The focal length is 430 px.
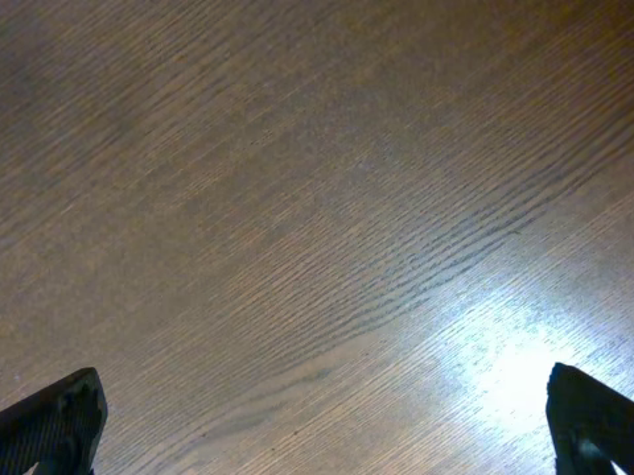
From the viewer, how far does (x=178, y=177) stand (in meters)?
0.240

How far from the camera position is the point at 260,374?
0.260 meters

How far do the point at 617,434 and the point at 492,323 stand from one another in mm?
208

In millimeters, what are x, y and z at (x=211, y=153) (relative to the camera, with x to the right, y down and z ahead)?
(-59, -47, 240)

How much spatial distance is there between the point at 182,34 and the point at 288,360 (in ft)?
0.643

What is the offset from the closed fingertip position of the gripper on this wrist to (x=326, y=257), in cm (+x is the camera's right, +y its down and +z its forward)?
(0.7, -2.2, 16.0)

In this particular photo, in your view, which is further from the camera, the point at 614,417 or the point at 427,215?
the point at 427,215

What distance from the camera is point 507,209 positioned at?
0.264 m

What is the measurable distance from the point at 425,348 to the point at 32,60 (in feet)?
0.914

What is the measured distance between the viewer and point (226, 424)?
0.858 ft

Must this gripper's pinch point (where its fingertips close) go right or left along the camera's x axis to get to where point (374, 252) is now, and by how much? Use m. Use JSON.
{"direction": "right", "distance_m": 0.036}

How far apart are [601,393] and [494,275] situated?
198 mm

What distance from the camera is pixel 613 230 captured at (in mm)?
274

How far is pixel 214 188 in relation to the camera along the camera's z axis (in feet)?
0.797

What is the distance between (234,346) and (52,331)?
0.342ft

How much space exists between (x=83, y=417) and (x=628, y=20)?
1.099 feet

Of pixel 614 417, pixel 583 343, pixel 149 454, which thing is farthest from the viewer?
pixel 583 343

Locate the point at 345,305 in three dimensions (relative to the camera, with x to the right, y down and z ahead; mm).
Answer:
(17, 41, 260)

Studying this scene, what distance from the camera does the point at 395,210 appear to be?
10.09 inches

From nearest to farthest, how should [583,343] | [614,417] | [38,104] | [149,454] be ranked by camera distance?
1. [614,417]
2. [38,104]
3. [149,454]
4. [583,343]

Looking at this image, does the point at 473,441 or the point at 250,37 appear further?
the point at 473,441

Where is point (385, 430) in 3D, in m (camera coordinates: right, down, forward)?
(0.043, 0.124, 0.274)

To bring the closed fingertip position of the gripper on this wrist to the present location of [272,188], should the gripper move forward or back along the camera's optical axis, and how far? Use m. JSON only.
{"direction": "forward", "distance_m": 0.152}

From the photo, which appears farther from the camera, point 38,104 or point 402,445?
point 402,445

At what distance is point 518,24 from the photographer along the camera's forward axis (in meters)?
0.250

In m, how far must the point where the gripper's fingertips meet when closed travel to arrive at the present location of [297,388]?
0.179

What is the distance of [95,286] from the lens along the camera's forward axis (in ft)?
0.795
